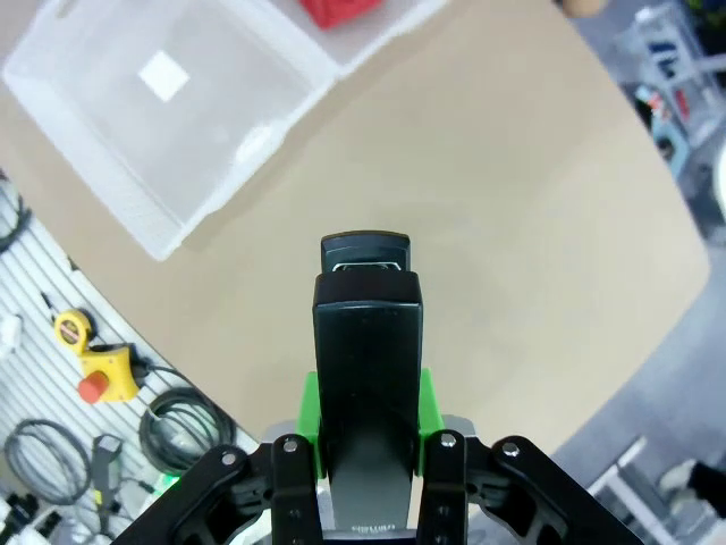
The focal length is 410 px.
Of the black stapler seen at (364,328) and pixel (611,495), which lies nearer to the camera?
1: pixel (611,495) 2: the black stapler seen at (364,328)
2
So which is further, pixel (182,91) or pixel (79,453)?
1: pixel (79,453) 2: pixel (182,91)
1
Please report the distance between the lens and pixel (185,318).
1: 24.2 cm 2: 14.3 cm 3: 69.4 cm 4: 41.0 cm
4
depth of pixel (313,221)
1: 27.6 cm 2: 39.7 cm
2
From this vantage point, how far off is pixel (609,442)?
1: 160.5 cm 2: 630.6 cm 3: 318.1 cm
1
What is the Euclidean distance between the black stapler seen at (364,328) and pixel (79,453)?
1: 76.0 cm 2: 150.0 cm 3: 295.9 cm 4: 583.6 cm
1
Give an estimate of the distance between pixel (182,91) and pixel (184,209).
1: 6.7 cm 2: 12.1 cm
2
